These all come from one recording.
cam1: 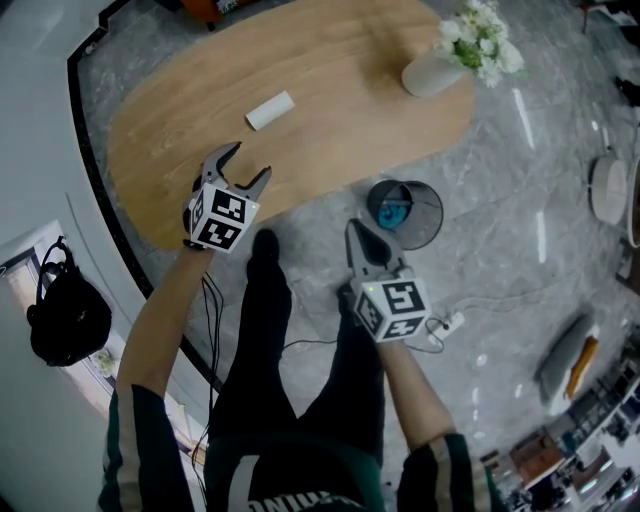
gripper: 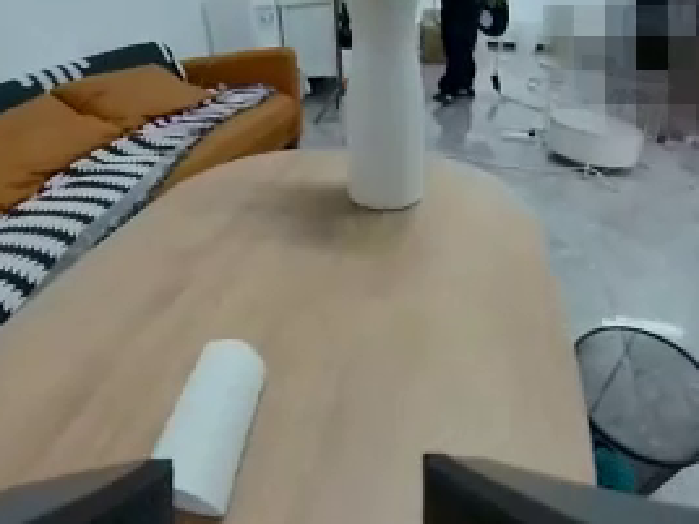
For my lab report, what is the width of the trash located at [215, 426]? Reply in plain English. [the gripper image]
Somewhere near 4.5 cm.

